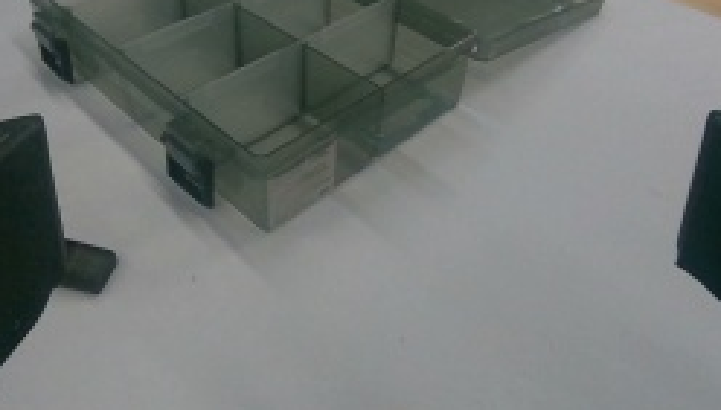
Q: So is the surface at <24, 312> further from the camera than 190 mm, would you say?
A: nope
Q: How much distance separates the camera from the surface at <504, 222>? Tell me briefly.
A: It's roughly 261 mm from the lens.
Q: i need the depth for the surface at <283, 173>
Tell me briefly.
A: 227 mm.
